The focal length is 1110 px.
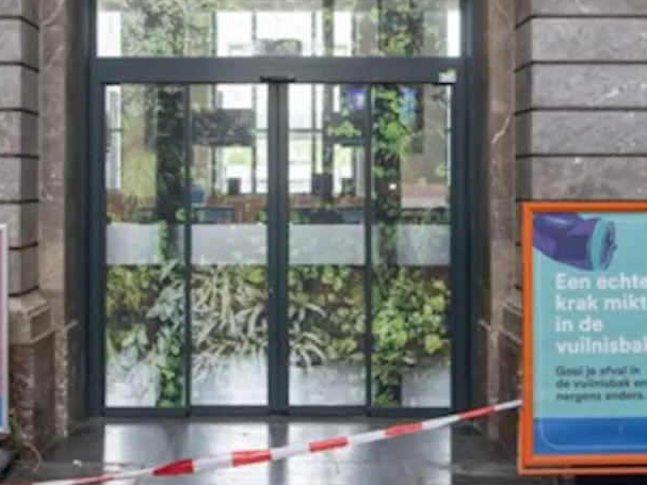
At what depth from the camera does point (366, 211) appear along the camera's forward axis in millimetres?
9680

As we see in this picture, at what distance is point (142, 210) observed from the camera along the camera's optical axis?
9.64m

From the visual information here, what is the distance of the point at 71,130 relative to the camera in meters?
9.11

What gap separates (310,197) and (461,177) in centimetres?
131

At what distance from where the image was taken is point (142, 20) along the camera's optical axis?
961cm

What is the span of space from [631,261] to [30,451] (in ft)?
15.1

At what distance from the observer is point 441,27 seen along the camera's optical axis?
968cm

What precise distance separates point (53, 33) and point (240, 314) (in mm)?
2890

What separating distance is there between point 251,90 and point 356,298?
2039 millimetres

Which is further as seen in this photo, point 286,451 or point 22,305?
point 22,305

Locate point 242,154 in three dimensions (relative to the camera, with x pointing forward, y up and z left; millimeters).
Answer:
(9623, 772, 707)

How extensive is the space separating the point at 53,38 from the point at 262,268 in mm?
2639

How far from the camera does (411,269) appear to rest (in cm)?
974

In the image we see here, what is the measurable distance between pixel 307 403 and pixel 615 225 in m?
4.16

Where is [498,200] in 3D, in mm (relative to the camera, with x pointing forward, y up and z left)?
(9186, 346, -1436)

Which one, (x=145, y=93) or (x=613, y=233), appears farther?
(x=145, y=93)

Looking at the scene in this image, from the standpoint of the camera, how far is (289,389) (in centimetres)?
974

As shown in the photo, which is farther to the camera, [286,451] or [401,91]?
[401,91]

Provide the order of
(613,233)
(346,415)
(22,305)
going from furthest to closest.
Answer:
(346,415) → (22,305) → (613,233)

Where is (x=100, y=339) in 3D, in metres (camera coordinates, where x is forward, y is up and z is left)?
(9.60, -0.83, 1.92)

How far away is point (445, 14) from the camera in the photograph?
968cm

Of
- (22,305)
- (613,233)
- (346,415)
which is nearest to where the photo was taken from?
(613,233)

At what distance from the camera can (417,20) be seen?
9.68m
